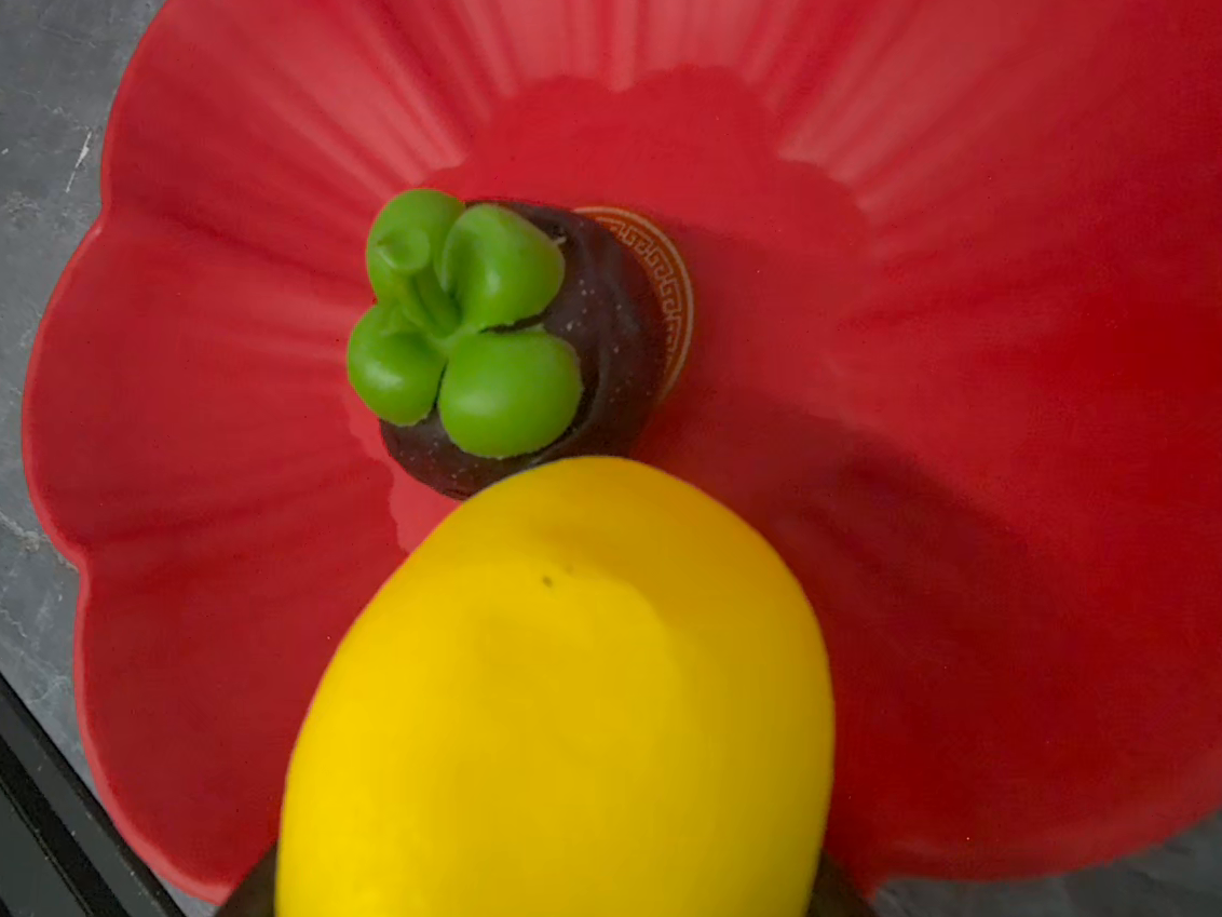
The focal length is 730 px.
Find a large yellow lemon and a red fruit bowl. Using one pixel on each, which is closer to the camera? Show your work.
Large yellow lemon: at (564, 769), depth ≈ 6.7 cm
Red fruit bowl: at (974, 58), depth ≈ 13.2 cm
Depths: 6.7 < 13.2
Closer: large yellow lemon
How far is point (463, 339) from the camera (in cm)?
12.9
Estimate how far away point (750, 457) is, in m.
0.155
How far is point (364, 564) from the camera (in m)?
0.185
